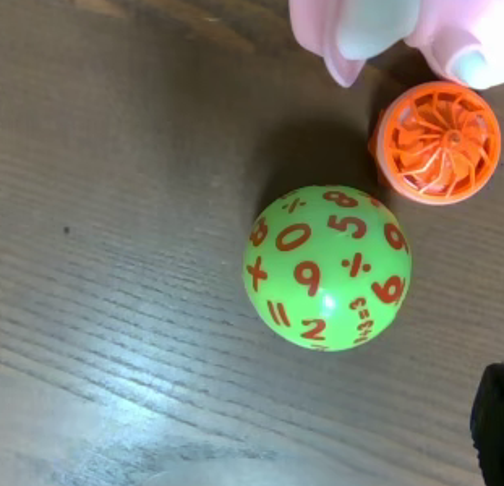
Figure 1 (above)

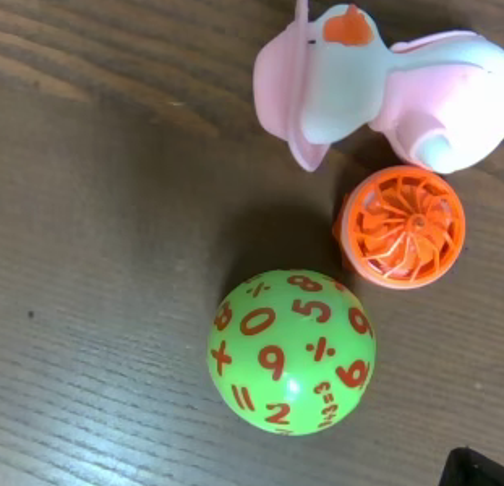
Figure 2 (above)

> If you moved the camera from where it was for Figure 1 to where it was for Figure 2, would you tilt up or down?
up
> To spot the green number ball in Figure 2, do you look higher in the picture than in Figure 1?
no
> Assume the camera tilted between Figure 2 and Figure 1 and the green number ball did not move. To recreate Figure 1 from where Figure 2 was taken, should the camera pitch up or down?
down
